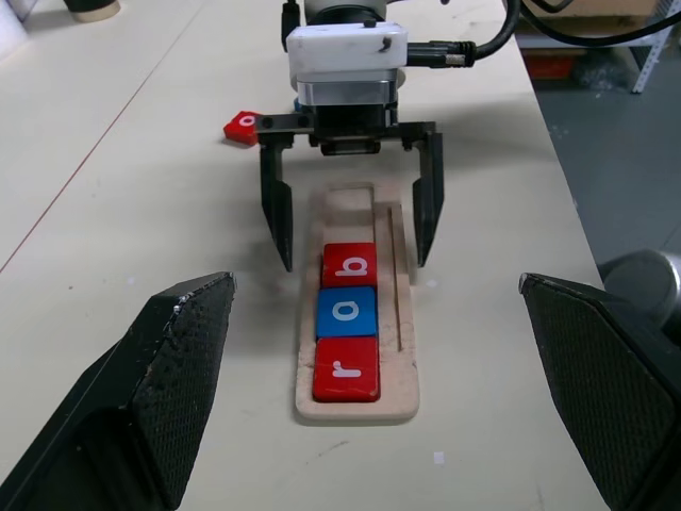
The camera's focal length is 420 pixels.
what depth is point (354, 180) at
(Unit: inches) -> I'd say 12.1 inches.
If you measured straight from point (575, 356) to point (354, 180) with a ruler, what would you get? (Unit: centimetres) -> About 24.3 centimetres, straight-line.
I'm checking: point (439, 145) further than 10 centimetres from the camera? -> yep
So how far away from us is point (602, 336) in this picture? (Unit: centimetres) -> Estimated at 7.1 centimetres.
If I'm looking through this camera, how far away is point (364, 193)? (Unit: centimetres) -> Its depth is about 29.6 centimetres.
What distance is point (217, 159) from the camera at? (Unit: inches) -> Around 13.5 inches.
